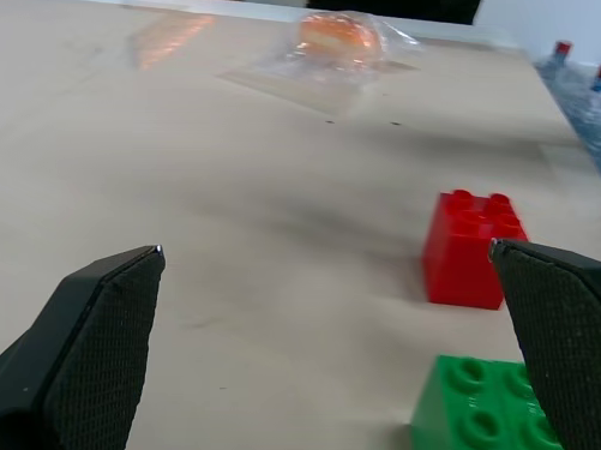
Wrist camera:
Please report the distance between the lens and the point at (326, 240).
0.231 metres

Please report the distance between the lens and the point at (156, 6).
0.605 metres

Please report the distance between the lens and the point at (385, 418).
0.155 metres

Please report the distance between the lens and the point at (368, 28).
0.432 metres

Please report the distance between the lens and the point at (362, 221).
0.246 metres

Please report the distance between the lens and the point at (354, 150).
0.312 metres

